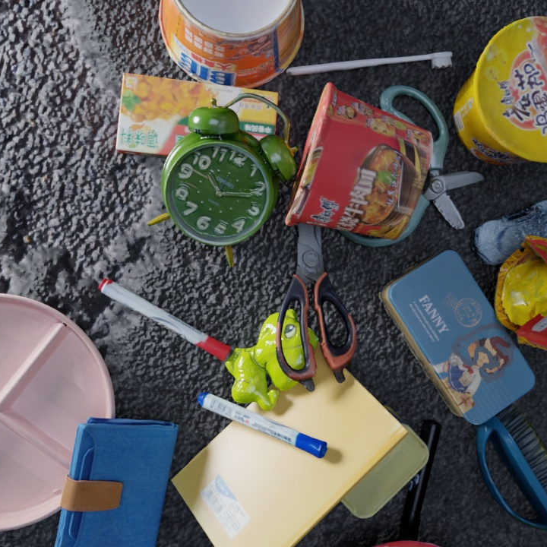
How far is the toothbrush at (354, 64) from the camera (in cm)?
73.6
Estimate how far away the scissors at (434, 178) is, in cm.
73.7
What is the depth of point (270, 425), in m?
0.67
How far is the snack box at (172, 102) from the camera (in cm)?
70.6
